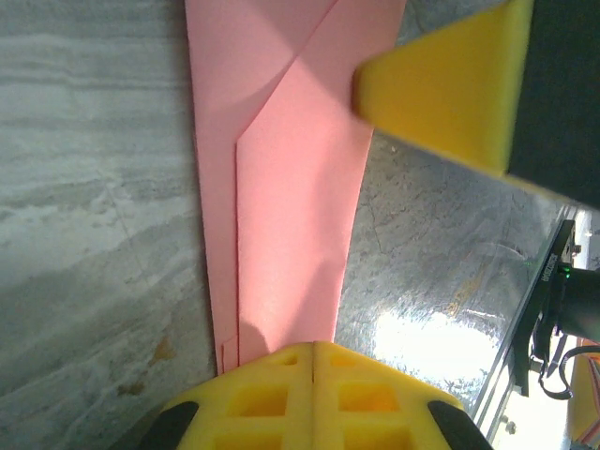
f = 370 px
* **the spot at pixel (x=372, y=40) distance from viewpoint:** 10.4 cm
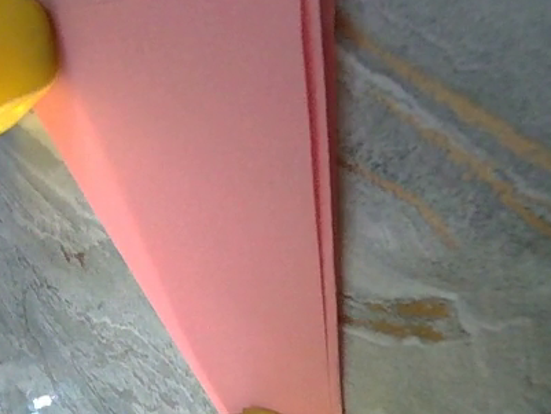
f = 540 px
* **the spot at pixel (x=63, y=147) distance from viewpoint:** 11.0 cm
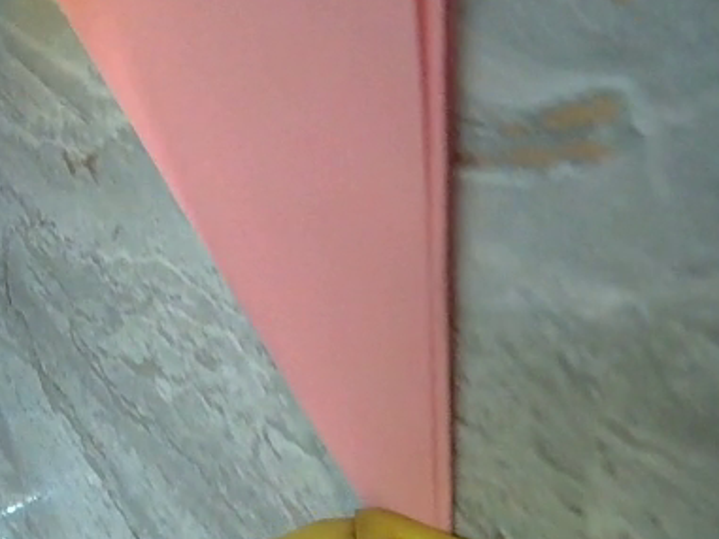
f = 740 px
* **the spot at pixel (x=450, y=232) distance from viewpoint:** 7.3 cm
